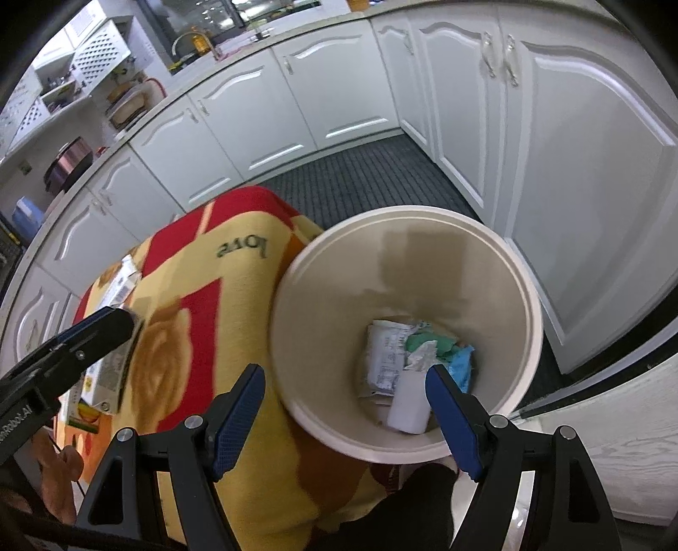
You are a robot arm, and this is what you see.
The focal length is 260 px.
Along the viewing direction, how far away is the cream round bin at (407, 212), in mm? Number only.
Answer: 281
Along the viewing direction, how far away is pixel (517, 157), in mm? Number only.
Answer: 392
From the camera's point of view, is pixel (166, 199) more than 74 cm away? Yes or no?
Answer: yes
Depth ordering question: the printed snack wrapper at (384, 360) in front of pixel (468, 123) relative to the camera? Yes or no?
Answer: yes
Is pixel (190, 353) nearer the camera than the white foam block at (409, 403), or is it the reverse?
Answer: pixel (190, 353)
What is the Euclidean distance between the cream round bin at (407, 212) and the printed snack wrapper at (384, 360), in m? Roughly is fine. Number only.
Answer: 0.23
